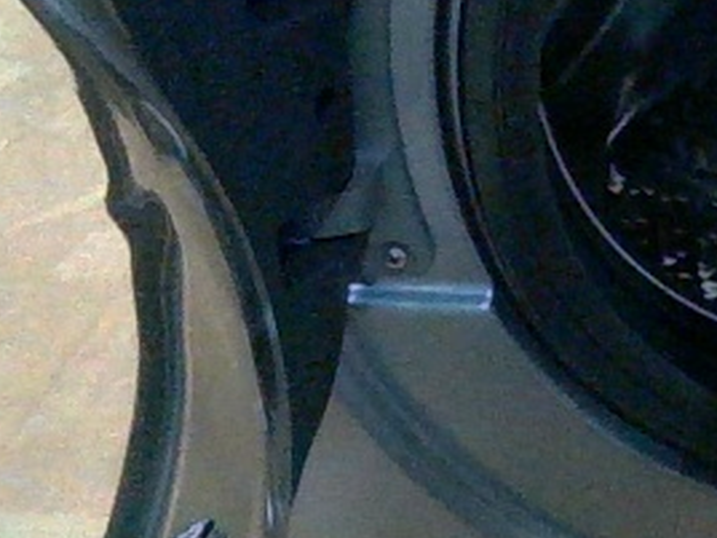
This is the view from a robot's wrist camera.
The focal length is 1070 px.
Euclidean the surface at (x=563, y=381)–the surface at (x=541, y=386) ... 1.0 centimetres
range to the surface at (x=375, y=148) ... 39.4 centimetres
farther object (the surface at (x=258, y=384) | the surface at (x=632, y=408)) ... the surface at (x=632, y=408)
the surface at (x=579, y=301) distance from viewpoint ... 43.2 centimetres
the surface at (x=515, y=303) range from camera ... 43.0 centimetres
